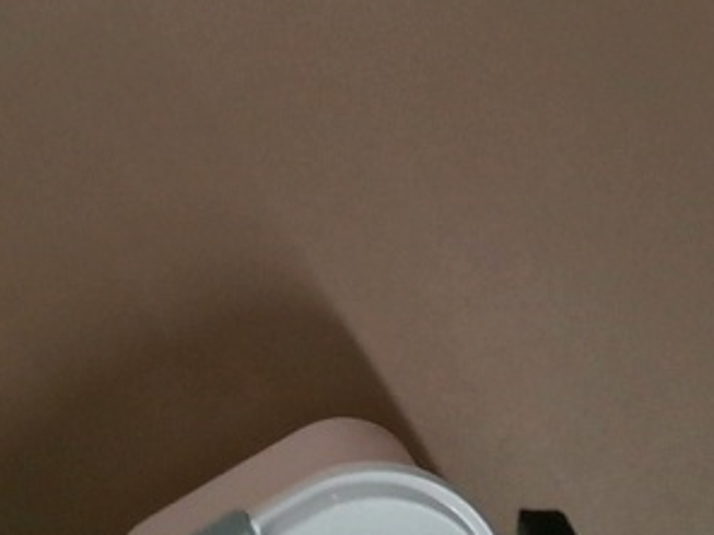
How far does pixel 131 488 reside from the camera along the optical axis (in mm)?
538

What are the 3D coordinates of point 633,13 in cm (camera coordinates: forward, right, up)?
(51.8, 15.2, 14.1)

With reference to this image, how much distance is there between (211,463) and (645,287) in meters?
0.270

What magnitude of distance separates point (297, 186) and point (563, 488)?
0.240m

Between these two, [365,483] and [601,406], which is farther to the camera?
[601,406]

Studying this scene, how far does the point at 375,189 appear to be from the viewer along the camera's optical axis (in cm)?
52.3

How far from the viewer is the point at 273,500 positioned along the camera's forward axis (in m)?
0.425

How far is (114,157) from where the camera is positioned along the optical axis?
505mm

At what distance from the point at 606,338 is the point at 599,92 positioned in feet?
0.465

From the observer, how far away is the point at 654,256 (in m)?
0.546

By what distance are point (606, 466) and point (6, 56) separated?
1.366ft

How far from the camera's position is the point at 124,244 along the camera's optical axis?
514 mm

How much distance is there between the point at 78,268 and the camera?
514mm

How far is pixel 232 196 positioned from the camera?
0.515 m

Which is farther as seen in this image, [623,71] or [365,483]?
[623,71]

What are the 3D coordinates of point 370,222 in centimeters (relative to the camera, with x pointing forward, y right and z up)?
(52.6, 0.7, 2.6)

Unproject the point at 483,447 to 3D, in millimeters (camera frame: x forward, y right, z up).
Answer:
(559, 73, -104)

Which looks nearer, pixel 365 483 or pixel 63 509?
pixel 365 483

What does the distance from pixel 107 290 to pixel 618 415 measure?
30.5 cm

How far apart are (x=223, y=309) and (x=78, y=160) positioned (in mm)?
115

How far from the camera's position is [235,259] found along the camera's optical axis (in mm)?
521
